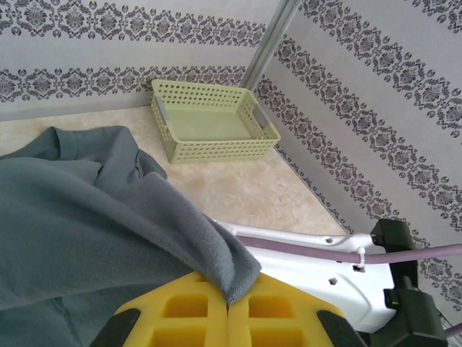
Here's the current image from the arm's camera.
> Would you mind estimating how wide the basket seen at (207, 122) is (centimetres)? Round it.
approximately 30 centimetres
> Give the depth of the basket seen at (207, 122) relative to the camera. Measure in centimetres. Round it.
approximately 78 centimetres
